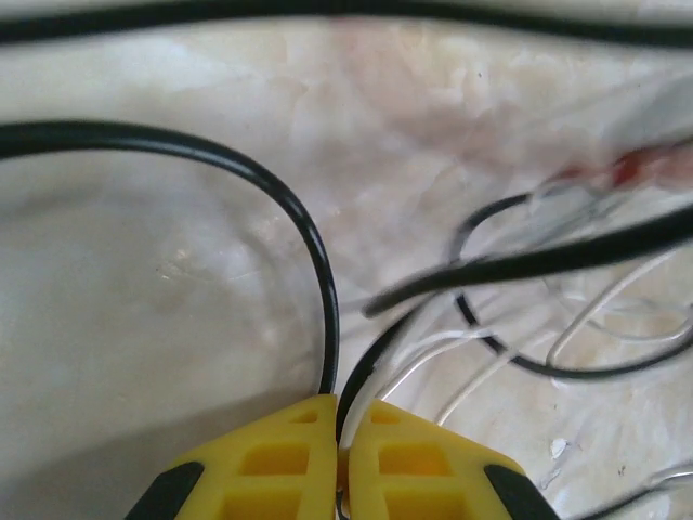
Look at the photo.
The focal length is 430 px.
1. From the camera's point of view, which is nearer: the spot at (21,212) or the spot at (457,69)?
the spot at (21,212)
2. Work out how far the spot at (598,480) is from the camera's viewpoint.
roughly 0.153 metres
3. distance camera the spot at (301,304)
roughly 0.096 metres
4. What is the depth value of the spot at (218,49)?
roughly 0.088 metres
5. depth from camera for the spot at (125,173)
roughly 0.079 metres
6. I want to know how far the spot at (207,372) is from the camera.
roughly 0.085 metres
